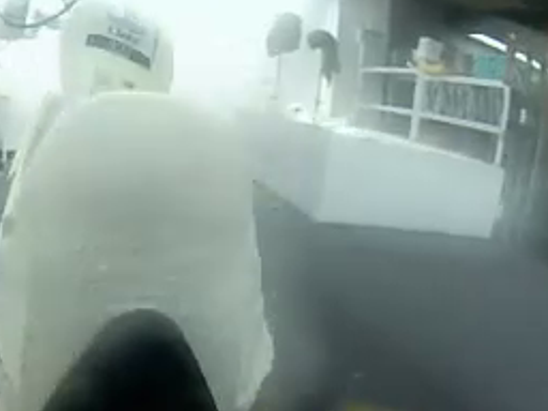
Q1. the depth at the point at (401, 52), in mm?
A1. I'd estimate 5353 millimeters.

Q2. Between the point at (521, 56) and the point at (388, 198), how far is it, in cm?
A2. 319.3 centimeters or so.

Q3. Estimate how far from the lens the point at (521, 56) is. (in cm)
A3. It's about 291.5 centimeters away.

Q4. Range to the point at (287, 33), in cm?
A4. Close to 459.0 centimeters.

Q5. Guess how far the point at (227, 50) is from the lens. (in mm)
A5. Its depth is about 4690 millimeters.

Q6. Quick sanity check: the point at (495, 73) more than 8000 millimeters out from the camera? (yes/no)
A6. No.

